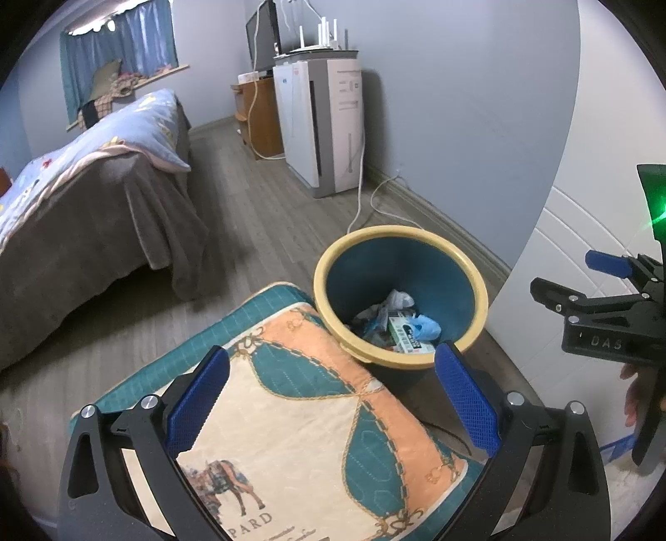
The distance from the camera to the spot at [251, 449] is 24.1 centimeters.
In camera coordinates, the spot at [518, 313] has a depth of 45.3 centimeters.
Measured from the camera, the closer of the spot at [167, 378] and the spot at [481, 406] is the spot at [481, 406].
